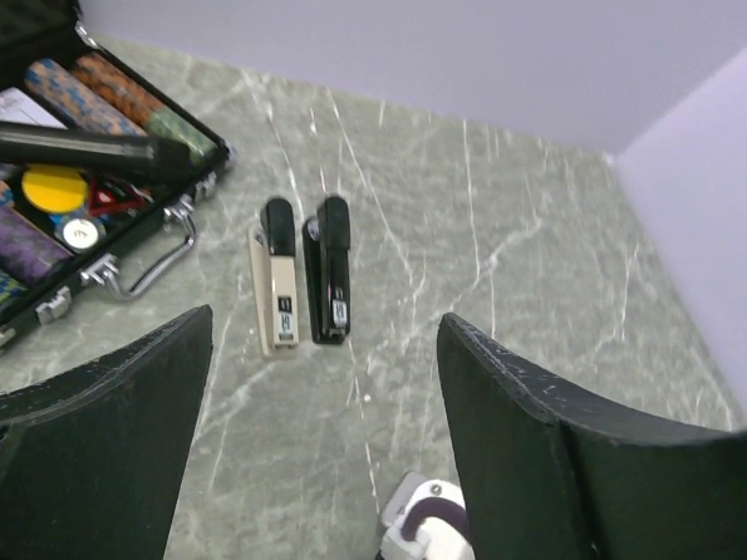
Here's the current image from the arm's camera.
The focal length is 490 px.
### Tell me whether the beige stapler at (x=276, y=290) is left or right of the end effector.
left

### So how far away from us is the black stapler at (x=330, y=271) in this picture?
48.0 cm

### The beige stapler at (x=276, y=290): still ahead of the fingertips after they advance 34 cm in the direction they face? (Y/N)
N

